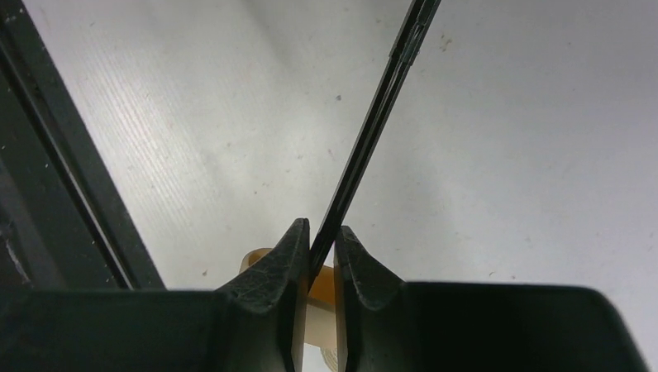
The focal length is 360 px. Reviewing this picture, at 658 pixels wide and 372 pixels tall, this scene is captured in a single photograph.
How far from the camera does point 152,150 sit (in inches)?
12.73

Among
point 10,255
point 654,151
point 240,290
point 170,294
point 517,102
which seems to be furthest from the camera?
point 654,151

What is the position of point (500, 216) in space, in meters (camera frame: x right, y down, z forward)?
(0.191, 0.034, 0.397)

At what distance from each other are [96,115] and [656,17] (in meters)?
0.615

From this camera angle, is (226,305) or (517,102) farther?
(517,102)

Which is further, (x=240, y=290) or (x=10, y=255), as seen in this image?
(x=10, y=255)

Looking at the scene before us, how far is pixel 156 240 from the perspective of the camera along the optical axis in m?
0.329

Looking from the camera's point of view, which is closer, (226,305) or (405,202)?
(226,305)

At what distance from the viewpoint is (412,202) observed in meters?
0.376

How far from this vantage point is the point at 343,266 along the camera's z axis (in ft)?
0.317

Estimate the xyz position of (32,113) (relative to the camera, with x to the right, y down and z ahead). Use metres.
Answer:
(-0.254, -0.062, 0.303)

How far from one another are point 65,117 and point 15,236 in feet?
0.362

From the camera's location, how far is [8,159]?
0.301 meters

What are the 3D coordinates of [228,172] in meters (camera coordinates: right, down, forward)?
(-0.094, -0.013, 0.338)

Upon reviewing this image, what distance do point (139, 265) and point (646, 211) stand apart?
0.576 meters

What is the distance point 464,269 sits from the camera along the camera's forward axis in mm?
394

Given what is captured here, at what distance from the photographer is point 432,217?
38.2cm

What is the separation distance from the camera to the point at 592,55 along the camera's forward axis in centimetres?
40.6

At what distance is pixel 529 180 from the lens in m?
0.402

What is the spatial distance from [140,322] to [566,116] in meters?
0.480

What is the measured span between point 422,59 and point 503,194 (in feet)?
0.565

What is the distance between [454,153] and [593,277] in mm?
239

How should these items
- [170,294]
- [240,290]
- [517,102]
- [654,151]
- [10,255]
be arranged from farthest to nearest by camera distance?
1. [654,151]
2. [517,102]
3. [10,255]
4. [240,290]
5. [170,294]
